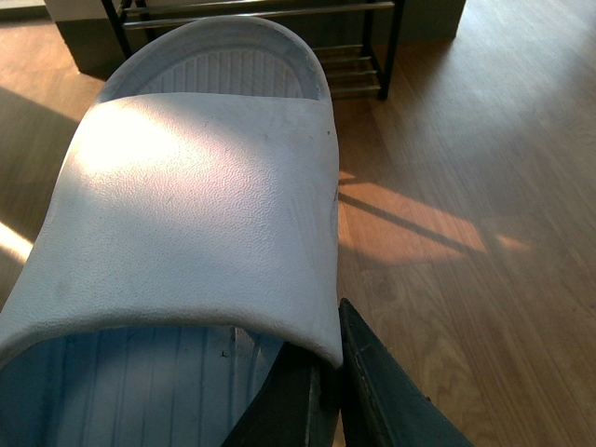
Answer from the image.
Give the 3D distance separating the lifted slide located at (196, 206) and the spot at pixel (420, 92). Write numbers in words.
eight hundred sixty-four millimetres
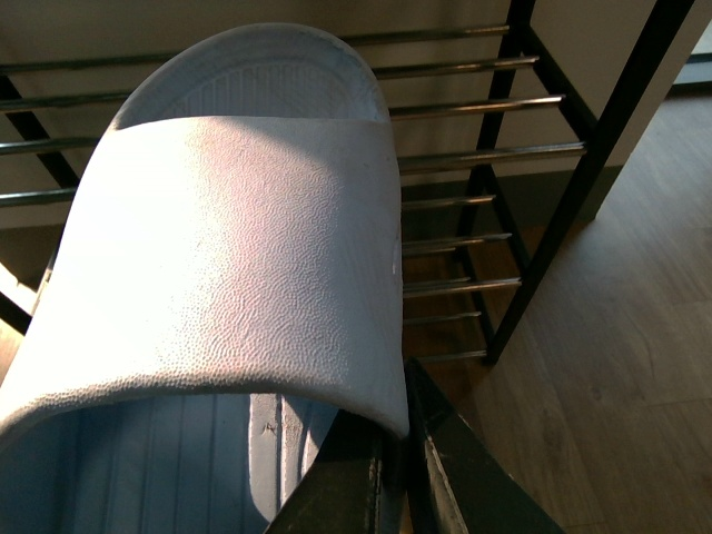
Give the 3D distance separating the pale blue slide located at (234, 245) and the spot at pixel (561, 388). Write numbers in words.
five hundred eighty-six millimetres
